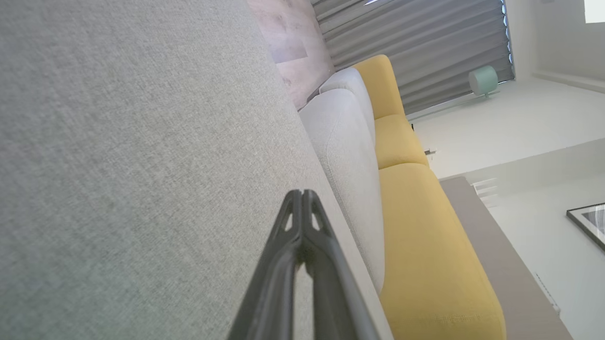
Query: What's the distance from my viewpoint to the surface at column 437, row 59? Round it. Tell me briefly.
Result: 317 centimeters from the camera.
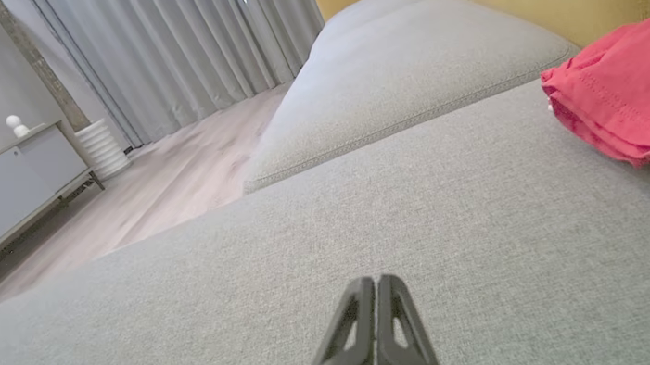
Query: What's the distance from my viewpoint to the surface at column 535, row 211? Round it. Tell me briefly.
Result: 24 centimeters from the camera.
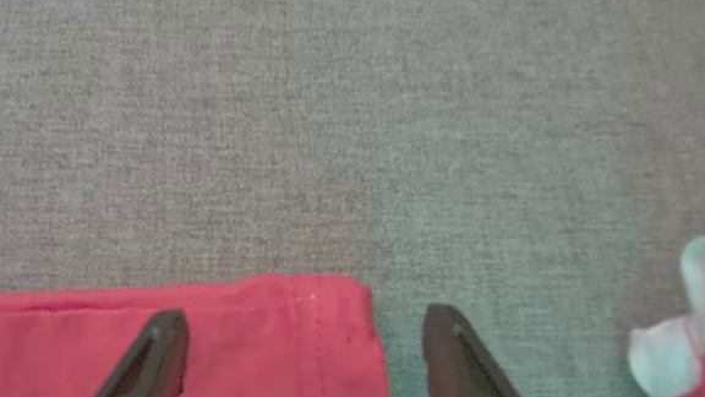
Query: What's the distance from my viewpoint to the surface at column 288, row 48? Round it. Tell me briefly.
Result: 14 centimeters from the camera.
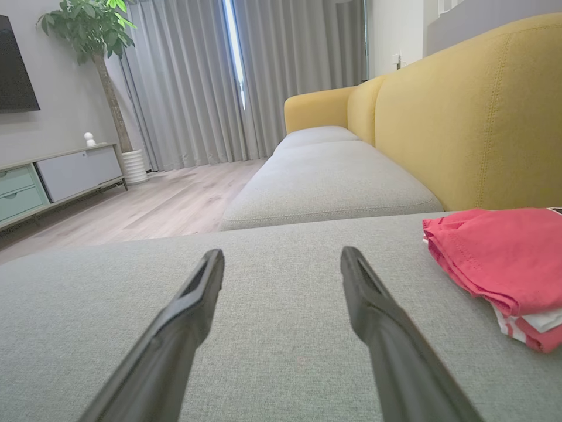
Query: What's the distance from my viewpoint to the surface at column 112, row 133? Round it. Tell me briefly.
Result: 335 centimeters from the camera.
